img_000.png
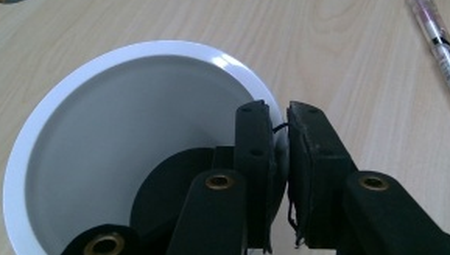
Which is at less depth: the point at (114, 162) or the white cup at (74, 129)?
white cup at (74, 129)

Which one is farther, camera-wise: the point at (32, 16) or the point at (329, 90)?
point at (32, 16)

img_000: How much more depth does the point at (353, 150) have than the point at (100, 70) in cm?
9.3

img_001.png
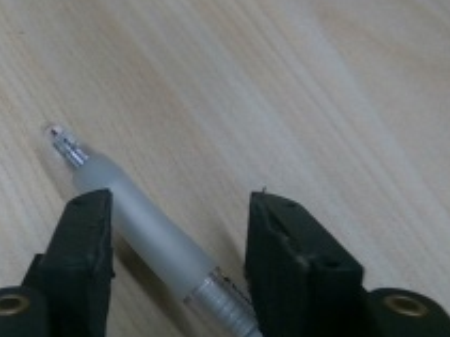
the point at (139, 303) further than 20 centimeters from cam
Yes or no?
No.

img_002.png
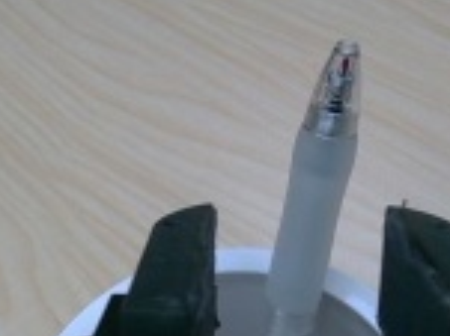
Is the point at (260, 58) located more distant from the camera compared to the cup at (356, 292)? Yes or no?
Yes.

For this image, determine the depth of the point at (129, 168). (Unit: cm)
30.3

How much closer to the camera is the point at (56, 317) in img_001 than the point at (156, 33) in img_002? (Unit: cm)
30.3

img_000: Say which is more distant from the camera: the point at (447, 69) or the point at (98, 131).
point at (447, 69)

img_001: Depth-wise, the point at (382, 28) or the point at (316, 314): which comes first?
point at (316, 314)

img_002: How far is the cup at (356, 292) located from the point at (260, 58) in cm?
23.3

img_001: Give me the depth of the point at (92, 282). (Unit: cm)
6.7

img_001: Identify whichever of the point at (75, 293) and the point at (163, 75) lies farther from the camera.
point at (163, 75)

